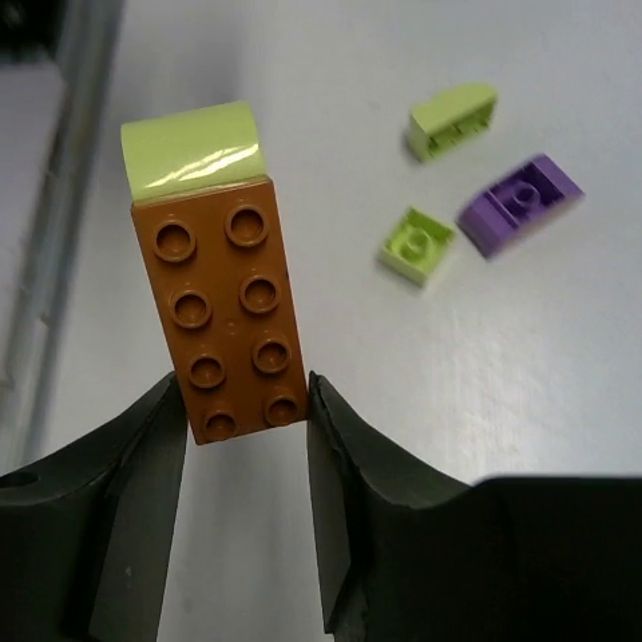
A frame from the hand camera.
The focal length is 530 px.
Query: When shrinking the frame from the right edge only, which survives the crop longest, the brown studded brick at (226,309) or the purple brick at (520,202)?
Result: The brown studded brick
Query: Turn the photo upside down with a half-turn. Is the lime green curved brick at (191,151) then to the right or left of the purple brick at (520,202)?
Result: Right
Query: If the brown studded brick at (226,309) and the purple brick at (520,202) were lined up directly in front of the lens without changing how far each is from it, which would stay fully visible, the purple brick at (520,202) or the brown studded brick at (226,309)?
Result: The brown studded brick
Query: Under the rule 'ignore the lime green curved brick at (191,151) unless it is the nearer of it and the purple brick at (520,202) to the lens', is the lime green curved brick at (191,151) ignored?
Result: No
